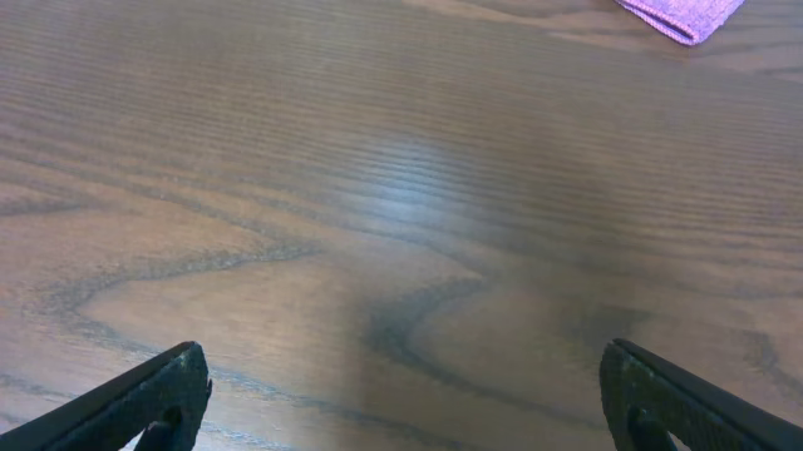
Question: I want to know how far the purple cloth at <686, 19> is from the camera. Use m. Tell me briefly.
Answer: 0.272 m.

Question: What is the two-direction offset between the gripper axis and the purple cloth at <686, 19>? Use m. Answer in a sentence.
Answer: Jog 0.194 m right and 0.084 m up.

